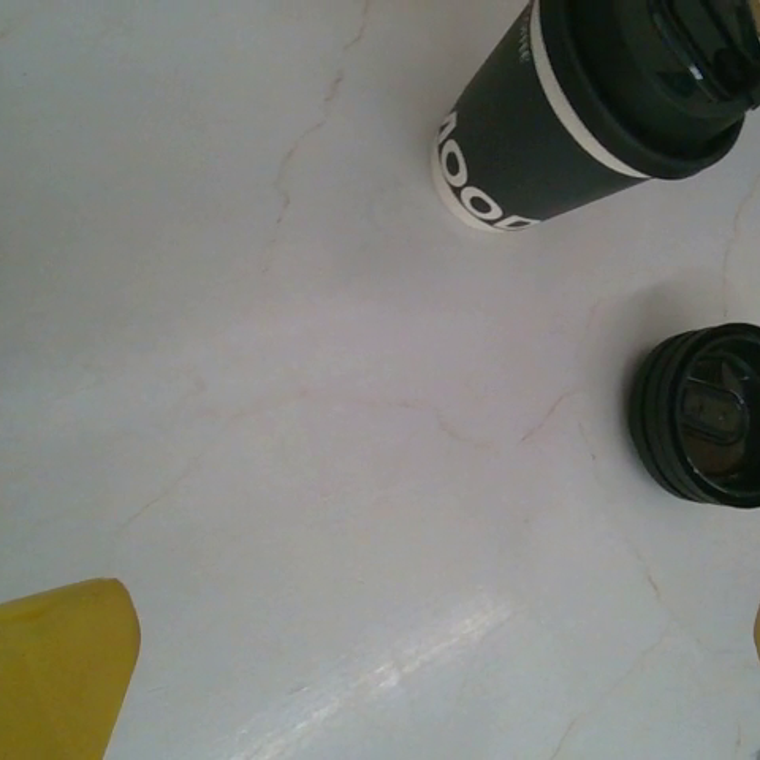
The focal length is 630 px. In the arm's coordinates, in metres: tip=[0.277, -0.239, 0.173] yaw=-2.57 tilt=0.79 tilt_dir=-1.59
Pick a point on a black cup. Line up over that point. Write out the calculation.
Black cup: pixel (724, 407)
Going straight down, the gripper lands at: (235, 542)
Error right in the image ≈ 0.233 m
Error up in the image ≈ 0.058 m
Image right, in the arm's axes = (cos(yaw), sin(yaw)) = (cos(-2.57), sin(-2.57)) = (-0.841, -0.541)
Image up, in the arm's axes = (-sin(yaw), cos(yaw)) = (0.541, -0.841)
Move = error right × image right + error up × image up = 0.233 × (-0.841, -0.541) + 0.058 × (0.541, -0.841) = (-0.165, -0.175) m
Target = tip + move = (0.277, -0.239) + (-0.165, -0.175) = (0.112, -0.414) m
Length of the move = √((-0.165)² + (-0.175)²) = 0.241 m
Already lined up (within 0.02 m)? 0.241 ≥ 0.02, so no
